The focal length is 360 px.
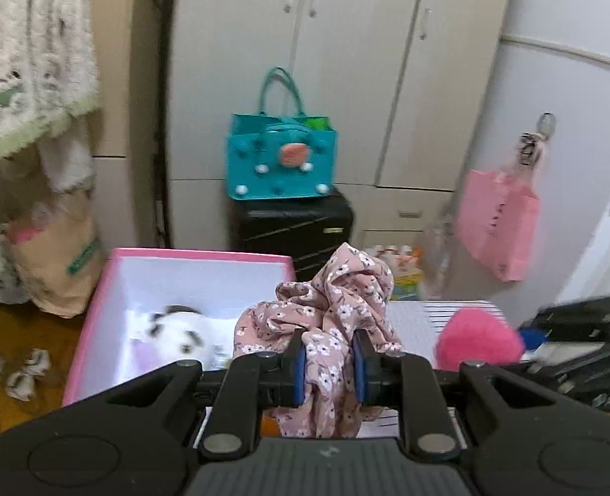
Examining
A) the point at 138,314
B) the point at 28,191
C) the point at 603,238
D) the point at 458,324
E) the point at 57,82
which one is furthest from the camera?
the point at 28,191

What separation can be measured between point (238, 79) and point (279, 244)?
19.57 inches

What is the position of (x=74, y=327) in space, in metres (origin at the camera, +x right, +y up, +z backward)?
(-0.887, -0.298, -1.175)

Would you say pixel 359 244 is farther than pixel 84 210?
Yes

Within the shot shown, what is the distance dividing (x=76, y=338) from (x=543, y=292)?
5.136 feet

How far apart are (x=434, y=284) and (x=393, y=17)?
3.261ft

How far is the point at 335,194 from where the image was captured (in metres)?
1.125

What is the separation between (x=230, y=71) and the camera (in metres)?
0.952

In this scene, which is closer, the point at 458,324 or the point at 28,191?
the point at 458,324

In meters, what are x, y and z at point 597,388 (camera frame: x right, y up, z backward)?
(0.143, -0.069, -0.127)

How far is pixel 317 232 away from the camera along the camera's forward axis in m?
1.061

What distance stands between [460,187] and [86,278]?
139.6 cm

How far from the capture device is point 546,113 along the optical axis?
0.865m

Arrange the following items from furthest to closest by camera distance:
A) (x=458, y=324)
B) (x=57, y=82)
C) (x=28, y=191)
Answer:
(x=28, y=191) → (x=57, y=82) → (x=458, y=324)

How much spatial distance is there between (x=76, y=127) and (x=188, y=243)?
22.61 inches

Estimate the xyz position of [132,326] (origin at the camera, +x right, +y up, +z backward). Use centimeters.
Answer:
(-22.3, -9.9, -42.8)

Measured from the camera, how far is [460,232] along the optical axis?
1.179m

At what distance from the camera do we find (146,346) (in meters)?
0.332

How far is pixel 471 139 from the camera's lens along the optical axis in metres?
1.253

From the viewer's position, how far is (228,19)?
0.861 meters

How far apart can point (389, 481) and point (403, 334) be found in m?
0.478

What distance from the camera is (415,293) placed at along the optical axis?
1.454 meters

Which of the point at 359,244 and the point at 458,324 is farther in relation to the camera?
the point at 359,244
